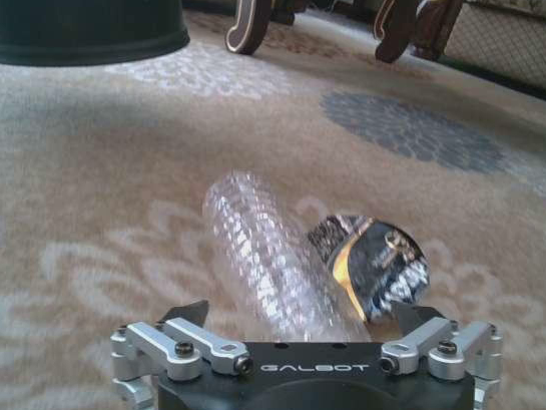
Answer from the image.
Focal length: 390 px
| the carved counter leg @ 251,9 ↔ the spot at 3,350 distance | 0.898 meters |
| d_depth(the carved counter leg @ 251,9, the spot at 150,87) | 0.300 meters |
| the spot at 68,74 depth from viewpoint | 0.601 meters |
| sensor-to-spot at 82,76 distance | 0.604 meters |
| the spot at 113,129 depth value | 0.466 meters |
